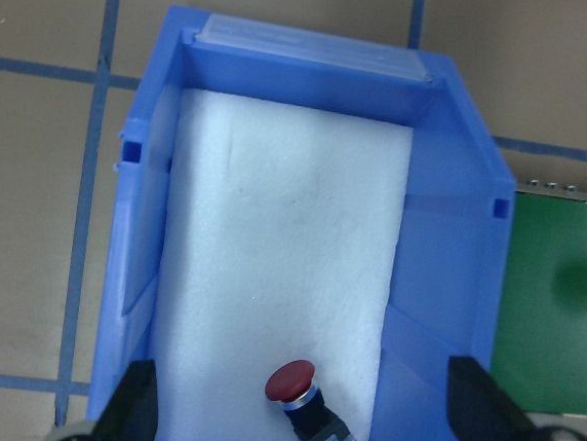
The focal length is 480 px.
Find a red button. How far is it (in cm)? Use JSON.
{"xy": [289, 382], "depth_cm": 31.8}
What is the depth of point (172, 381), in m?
0.339
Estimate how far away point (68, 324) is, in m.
0.361
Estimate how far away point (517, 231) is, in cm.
32.3
